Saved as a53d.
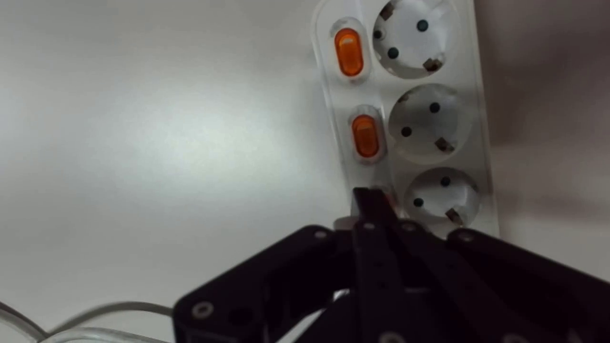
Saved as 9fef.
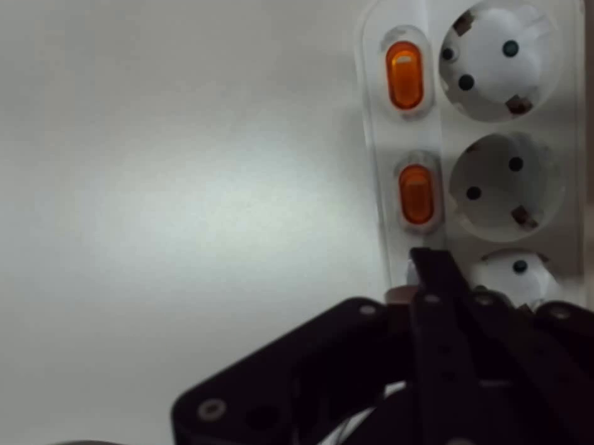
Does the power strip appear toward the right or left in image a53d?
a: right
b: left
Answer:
a
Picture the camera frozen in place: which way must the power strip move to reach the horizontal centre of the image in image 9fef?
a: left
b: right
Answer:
a
